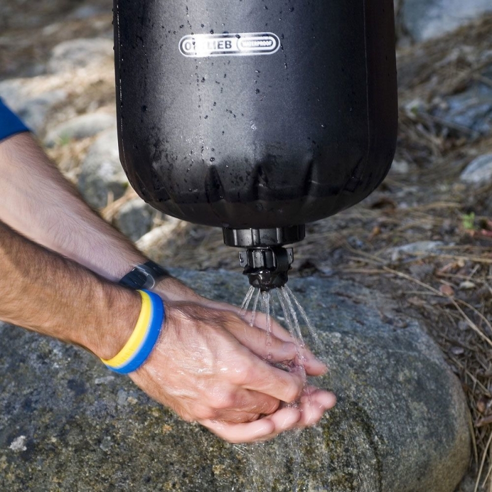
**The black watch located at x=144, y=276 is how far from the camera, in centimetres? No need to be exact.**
93 centimetres

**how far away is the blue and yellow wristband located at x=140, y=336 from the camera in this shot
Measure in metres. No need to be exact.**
0.80 metres

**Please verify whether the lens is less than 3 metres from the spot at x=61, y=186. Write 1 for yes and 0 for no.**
1

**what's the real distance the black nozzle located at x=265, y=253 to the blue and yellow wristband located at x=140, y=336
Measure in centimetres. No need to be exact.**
11 centimetres

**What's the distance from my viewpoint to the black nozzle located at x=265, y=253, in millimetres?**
799 millimetres

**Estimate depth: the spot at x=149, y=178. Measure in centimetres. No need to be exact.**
79 centimetres

